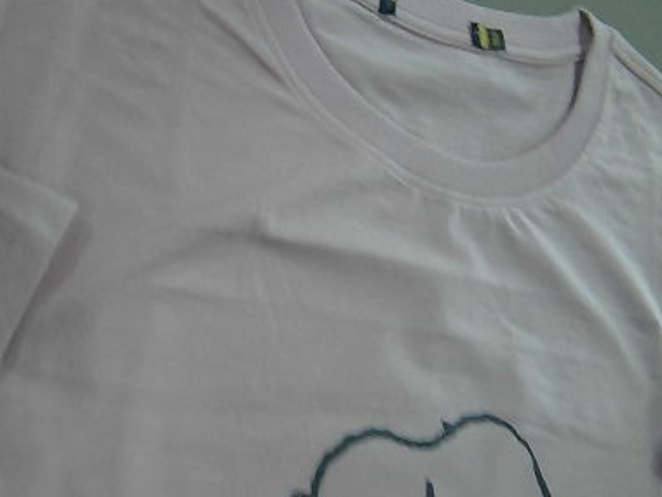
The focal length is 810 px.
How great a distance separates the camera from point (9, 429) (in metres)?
0.226

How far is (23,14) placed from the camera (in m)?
0.255

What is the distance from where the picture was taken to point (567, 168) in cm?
36.5

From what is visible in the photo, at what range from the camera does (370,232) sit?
305 mm

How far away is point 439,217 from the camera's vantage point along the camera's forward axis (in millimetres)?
323

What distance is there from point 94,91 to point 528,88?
19.4 cm

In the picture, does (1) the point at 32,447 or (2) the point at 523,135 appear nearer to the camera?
(1) the point at 32,447

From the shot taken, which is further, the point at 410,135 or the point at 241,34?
the point at 410,135

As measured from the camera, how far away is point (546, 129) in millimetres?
364

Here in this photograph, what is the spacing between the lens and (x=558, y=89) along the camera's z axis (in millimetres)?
373

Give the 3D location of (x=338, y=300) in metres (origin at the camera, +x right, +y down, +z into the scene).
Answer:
(0.003, 0.019, 0.292)

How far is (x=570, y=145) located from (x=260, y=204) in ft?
0.522

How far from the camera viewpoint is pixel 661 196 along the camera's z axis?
393mm

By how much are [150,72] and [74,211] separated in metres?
0.058

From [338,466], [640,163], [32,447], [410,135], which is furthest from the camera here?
[640,163]

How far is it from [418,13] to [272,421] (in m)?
0.179

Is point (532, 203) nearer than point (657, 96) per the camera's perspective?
Yes

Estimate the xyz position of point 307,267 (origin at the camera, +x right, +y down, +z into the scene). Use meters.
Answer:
(-0.008, 0.007, 0.288)

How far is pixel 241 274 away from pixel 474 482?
11.8 cm

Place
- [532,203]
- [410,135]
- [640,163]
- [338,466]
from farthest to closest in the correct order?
[640,163] > [532,203] > [410,135] > [338,466]

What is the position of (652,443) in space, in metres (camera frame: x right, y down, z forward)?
(0.136, 0.083, 0.356)

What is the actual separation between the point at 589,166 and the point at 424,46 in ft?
0.318

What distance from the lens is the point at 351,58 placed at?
0.318 meters
